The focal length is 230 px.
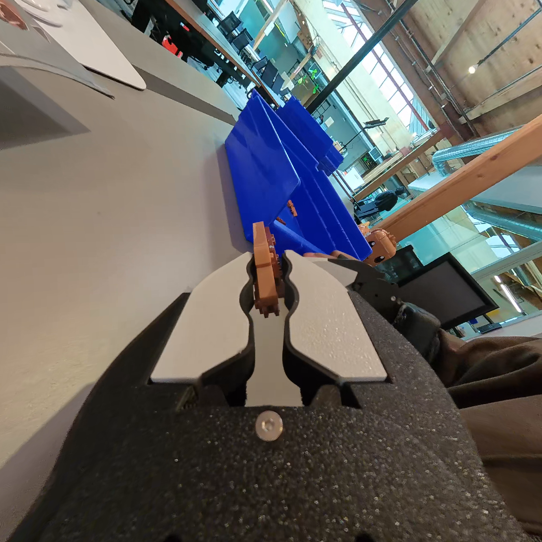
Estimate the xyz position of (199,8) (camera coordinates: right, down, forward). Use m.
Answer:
(-0.720, -2.651, 2.297)

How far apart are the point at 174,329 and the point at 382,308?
0.26 meters

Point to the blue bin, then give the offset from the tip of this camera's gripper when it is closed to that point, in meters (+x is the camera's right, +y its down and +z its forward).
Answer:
(263,176), offset (-0.009, -0.116, 0.156)

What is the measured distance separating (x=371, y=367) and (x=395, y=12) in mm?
1848

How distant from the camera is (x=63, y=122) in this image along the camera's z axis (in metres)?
0.18

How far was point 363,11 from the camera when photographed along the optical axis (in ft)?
14.43

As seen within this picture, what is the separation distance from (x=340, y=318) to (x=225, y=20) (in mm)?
5623

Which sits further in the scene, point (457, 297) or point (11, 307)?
point (457, 297)

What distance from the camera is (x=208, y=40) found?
6.116 feet

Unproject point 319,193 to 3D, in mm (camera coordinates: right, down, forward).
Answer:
(110, -174, 512)

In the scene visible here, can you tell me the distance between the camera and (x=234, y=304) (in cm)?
8.9

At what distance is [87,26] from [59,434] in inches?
17.60

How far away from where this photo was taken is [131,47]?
0.37 m

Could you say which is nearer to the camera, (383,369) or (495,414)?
(383,369)

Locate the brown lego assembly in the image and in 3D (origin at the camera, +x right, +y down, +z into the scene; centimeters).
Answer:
(265, 274), at (-0.3, 0.2, 11.3)

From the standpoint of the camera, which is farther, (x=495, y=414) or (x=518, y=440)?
(x=495, y=414)

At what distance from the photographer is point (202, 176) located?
1.012ft

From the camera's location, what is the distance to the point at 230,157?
40.4cm

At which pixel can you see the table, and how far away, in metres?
(117,205), 0.181 metres

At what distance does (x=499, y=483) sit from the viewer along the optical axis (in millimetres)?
225
